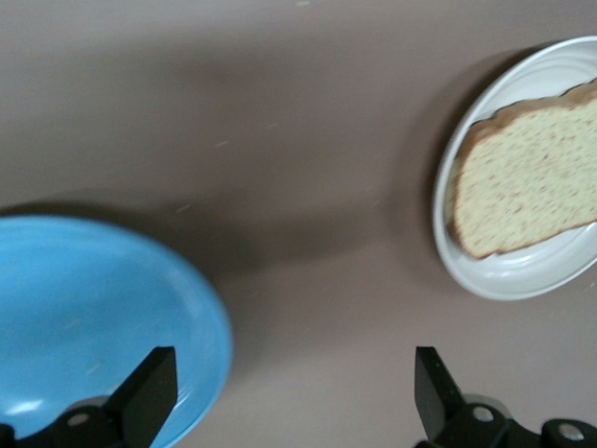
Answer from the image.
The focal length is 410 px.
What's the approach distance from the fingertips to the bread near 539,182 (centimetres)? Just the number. 14.4
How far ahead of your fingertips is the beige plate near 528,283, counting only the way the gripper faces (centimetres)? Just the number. 17.5
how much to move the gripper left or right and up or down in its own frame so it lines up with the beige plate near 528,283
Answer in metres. 0.184 right and 0.022 down
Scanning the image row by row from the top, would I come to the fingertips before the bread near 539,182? no
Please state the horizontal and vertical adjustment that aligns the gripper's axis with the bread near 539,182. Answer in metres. 0.173 right and 0.065 up
